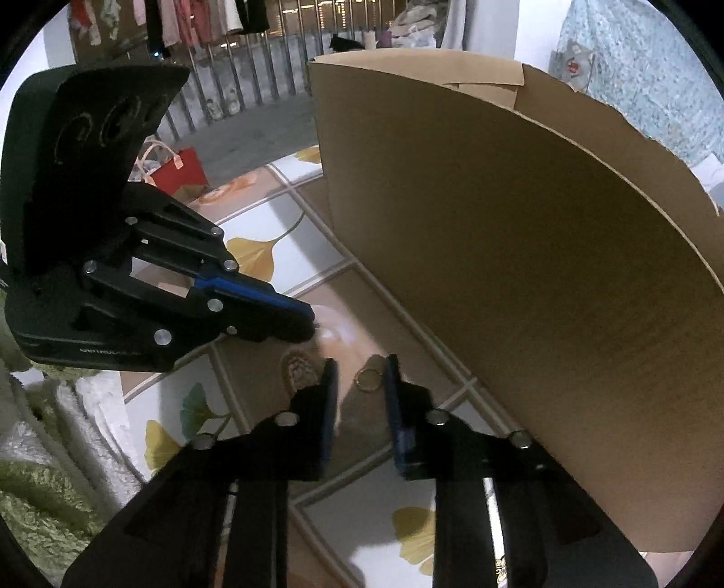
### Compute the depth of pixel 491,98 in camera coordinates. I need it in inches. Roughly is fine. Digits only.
6

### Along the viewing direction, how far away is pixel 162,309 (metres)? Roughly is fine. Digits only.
0.09

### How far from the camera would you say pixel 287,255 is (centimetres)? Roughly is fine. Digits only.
17

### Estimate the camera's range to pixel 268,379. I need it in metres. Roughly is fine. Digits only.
0.13

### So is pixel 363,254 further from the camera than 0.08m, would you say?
yes

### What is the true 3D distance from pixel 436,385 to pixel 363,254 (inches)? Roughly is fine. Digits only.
3

